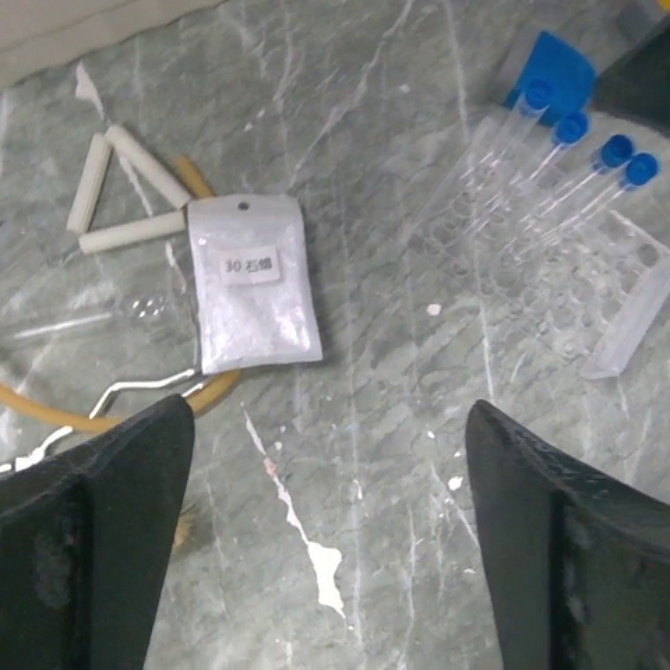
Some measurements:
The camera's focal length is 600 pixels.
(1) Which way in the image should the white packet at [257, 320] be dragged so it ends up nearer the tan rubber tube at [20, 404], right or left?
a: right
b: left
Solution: b: left
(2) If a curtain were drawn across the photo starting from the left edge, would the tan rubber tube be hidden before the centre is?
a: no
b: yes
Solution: b: yes
